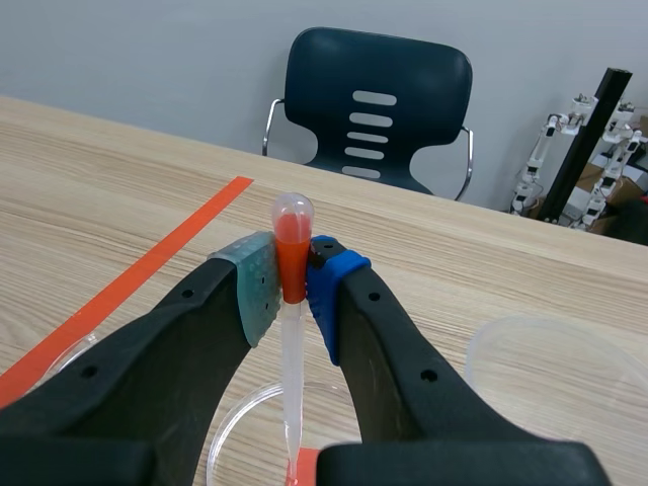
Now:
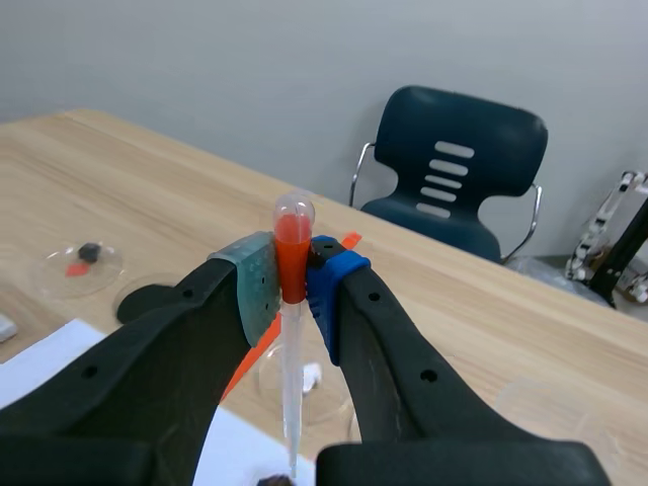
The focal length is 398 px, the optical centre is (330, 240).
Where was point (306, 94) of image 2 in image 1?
[195, 49]
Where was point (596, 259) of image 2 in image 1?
[533, 209]
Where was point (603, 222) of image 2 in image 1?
[535, 169]
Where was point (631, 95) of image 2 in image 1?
[547, 31]
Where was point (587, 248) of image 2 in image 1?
[523, 199]
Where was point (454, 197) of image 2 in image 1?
[381, 155]
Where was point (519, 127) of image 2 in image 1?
[441, 63]
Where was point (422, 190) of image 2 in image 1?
[346, 151]
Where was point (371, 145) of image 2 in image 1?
[279, 101]
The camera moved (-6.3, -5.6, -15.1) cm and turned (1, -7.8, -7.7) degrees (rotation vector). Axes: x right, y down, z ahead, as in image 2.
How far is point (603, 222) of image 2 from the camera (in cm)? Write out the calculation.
Same point in image 1: (535, 169)
Lens distortion: small
Without the rotation = (535, 169) rotated by (-1, 7.8, 7.7) degrees = (617, 205)
Disparity in y = 205 − 222 = -17 px
Pixels from centre = 205 − 240 = -35 px
Depth = (focal length × move down − pixels from centre × move ahead) ÷ disparity = (398 × (-5.6) − (-35) × (-15.1)) ÷ (-17) = (-2228.8 − 528.5) ÷ (-17) = -2757.3 ÷ (-17) = 162.2 cm
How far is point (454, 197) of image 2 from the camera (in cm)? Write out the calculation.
Same point in image 1: (381, 155)
Lens distortion: small
Without the rotation = (381, 155) rotated by (-1, 7.8, 7.7) degrees = (448, 171)
Disparity in y = 171 − 197 = -26 px
Pixels from centre = 171 − 240 = -69 px
Depth = (focal length × move down − pixels from centre × move ahead) ÷ disparity = (398 × (-5.6) − (-69) × (-15.1)) ÷ (-26) = (-2228.8 − 1041.9) ÷ (-26) = -3270.7 ÷ (-26) = 125.8 cm
